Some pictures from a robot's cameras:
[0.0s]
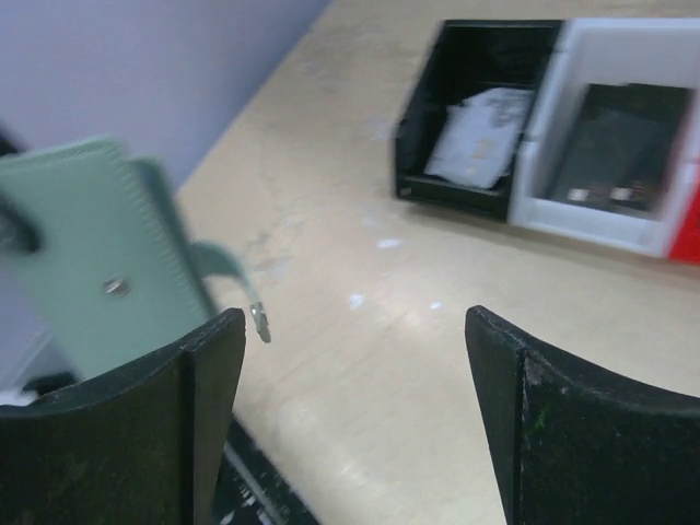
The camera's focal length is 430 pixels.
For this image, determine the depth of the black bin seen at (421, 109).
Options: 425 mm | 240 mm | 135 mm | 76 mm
425 mm
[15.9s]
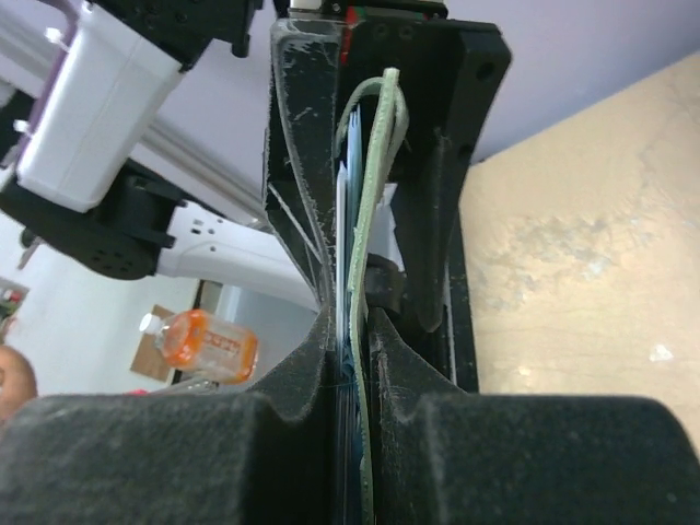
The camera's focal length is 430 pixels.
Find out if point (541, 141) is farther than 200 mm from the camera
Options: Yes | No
Yes
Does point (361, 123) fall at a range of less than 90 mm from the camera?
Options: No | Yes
No
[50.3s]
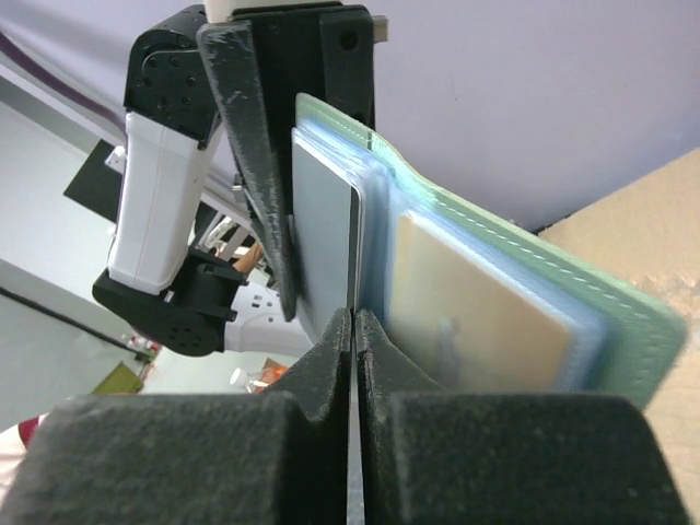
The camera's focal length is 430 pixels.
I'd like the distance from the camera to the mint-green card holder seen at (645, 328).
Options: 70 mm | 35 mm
70 mm
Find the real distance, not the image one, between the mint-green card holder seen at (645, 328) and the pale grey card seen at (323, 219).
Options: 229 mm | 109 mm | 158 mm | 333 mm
109 mm
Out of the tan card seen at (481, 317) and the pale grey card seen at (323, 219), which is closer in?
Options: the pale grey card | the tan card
the tan card
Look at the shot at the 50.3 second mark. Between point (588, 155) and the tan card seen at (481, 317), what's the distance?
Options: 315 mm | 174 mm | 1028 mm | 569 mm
569 mm
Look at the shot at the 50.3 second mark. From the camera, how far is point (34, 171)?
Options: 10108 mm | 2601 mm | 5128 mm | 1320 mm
2601 mm
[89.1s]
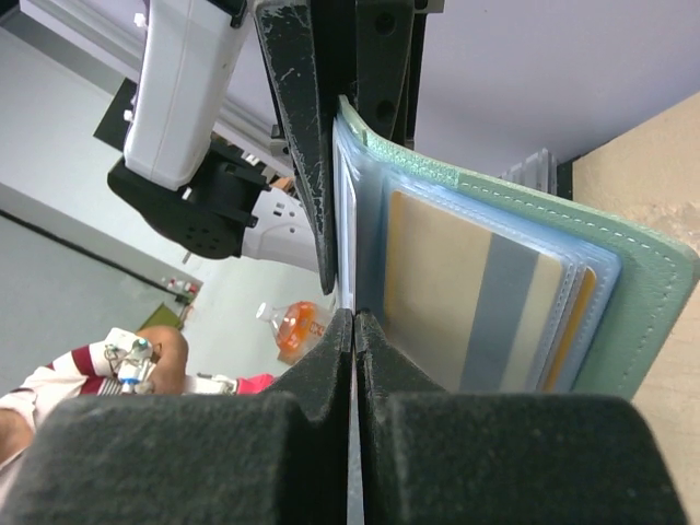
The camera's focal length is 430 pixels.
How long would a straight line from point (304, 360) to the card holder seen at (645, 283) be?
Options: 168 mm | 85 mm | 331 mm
85 mm
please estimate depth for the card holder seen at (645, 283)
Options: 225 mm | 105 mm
105 mm
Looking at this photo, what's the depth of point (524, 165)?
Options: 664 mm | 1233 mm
664 mm
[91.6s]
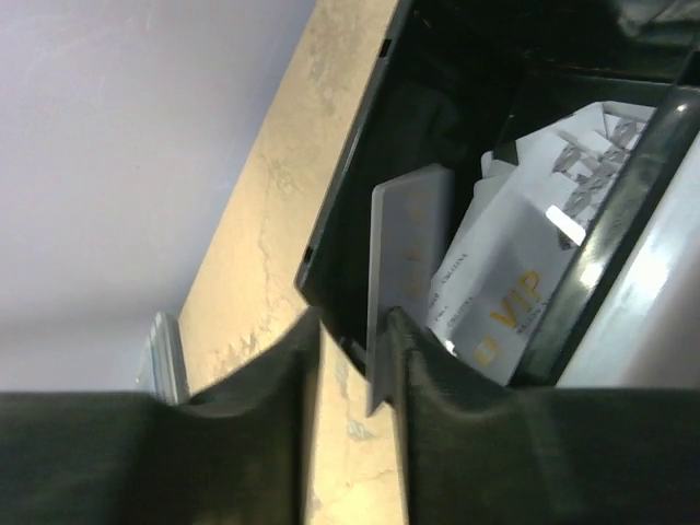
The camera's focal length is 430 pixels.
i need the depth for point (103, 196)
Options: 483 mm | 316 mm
483 mm
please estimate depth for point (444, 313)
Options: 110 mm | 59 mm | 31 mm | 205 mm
205 mm
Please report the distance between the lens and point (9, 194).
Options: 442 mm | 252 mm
442 mm
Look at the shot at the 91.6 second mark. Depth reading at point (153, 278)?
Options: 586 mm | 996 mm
586 mm
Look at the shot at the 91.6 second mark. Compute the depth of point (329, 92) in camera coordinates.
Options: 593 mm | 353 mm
353 mm
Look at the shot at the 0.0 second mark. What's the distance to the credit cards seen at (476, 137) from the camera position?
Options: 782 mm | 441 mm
441 mm
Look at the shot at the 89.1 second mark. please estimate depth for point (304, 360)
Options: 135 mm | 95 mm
95 mm
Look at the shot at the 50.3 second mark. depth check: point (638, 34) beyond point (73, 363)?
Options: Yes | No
No
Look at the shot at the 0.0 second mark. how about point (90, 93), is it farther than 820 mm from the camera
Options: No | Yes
No
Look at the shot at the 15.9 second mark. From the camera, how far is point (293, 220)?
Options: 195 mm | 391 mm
195 mm
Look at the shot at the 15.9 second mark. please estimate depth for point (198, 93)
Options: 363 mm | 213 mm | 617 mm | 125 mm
617 mm
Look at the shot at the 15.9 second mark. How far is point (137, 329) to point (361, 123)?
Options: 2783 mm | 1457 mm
2783 mm
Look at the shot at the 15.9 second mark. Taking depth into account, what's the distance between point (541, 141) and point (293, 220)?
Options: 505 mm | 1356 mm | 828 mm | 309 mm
505 mm
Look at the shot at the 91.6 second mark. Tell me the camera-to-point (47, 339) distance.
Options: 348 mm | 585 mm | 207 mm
585 mm
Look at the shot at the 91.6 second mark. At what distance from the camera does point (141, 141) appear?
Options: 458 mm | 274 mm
458 mm
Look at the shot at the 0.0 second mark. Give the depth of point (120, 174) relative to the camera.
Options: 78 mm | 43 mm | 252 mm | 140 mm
140 mm
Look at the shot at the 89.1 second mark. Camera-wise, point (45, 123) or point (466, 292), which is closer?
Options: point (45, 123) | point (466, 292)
point (466, 292)
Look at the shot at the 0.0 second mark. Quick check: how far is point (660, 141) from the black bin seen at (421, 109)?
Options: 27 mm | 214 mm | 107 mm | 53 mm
214 mm
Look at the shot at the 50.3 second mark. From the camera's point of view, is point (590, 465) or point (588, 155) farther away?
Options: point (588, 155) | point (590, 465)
point (588, 155)
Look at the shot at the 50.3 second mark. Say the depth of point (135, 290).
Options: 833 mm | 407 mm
407 mm
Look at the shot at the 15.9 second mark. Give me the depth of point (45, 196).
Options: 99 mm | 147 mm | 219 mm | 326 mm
326 mm
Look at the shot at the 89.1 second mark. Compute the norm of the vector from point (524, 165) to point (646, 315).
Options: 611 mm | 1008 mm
611 mm
